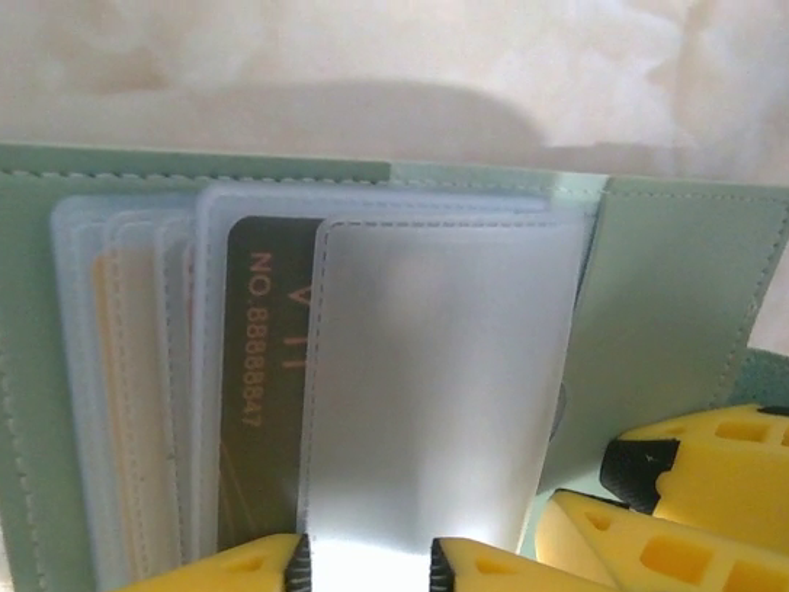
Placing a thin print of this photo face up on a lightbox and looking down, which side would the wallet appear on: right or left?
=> left
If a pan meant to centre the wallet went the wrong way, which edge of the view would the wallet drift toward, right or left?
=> left
